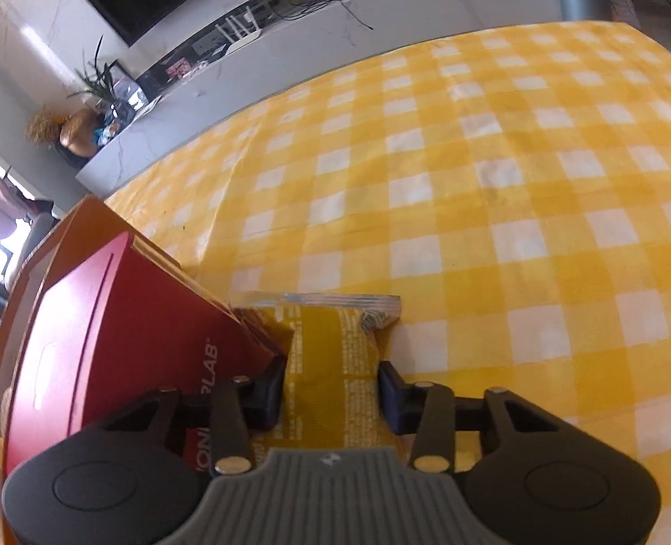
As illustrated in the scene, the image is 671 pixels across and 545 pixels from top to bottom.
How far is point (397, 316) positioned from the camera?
0.544ft

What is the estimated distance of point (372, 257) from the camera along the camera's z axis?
197 millimetres

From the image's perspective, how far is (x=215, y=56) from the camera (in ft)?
4.49

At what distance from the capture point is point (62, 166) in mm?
1864

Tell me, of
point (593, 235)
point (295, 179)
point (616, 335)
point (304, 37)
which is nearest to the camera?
point (616, 335)

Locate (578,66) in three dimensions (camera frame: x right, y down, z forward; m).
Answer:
(0.223, -0.195, 0.207)

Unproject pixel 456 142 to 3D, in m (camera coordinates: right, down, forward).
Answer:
(0.085, -0.092, 0.216)

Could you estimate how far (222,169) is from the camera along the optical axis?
1.120 ft

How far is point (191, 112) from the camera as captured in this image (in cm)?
153.7

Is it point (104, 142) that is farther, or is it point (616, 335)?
point (104, 142)

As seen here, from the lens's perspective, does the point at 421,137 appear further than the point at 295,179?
No

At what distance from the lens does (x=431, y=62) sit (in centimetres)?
29.0

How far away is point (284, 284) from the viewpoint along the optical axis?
8.47 inches

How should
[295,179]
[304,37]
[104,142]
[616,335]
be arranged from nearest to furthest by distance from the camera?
[616,335], [295,179], [304,37], [104,142]

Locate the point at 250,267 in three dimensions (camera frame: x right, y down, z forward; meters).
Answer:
(-0.061, -0.004, 0.238)

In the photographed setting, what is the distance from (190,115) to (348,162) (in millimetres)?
1695

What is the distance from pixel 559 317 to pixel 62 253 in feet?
0.97

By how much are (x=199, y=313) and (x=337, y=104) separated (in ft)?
0.85

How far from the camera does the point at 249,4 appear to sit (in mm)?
1236

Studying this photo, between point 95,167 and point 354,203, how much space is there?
2393 mm

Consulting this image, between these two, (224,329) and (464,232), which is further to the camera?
(464,232)

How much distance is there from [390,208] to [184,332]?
0.14m

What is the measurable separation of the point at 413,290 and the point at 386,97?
0.20 meters
